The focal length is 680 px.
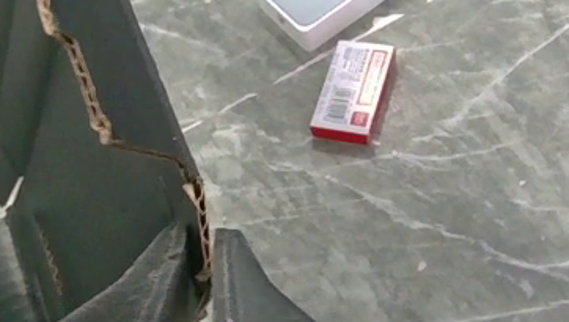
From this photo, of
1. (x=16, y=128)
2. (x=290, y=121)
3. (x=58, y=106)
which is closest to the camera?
(x=58, y=106)

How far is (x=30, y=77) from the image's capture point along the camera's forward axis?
0.23 m

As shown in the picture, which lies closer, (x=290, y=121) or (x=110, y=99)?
(x=110, y=99)

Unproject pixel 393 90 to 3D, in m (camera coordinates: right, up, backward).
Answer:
(0.069, 0.046, -0.448)

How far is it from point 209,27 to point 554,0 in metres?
0.24

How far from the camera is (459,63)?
44.8 centimetres

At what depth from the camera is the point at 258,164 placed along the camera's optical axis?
441 mm

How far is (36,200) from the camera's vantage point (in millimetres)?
262

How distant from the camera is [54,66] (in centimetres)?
21.1

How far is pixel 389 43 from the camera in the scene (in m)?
0.47

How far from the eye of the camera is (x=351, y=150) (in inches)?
17.03

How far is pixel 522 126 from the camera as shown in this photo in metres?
0.42

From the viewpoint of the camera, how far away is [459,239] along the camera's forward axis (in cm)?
39.0

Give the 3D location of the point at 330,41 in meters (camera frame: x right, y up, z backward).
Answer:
(0.031, 0.083, -0.478)

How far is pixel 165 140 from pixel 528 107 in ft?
1.05

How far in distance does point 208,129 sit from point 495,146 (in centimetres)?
18.3

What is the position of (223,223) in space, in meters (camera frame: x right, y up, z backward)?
(-0.039, -0.039, -0.424)

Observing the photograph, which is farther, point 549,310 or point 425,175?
point 425,175

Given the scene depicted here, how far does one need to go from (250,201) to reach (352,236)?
2.68 inches

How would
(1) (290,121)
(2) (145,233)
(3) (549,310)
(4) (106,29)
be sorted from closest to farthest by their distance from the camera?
(4) (106,29)
(2) (145,233)
(3) (549,310)
(1) (290,121)

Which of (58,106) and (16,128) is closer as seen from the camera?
(58,106)

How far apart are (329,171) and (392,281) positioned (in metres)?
0.08

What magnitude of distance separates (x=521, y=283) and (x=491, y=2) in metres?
0.20
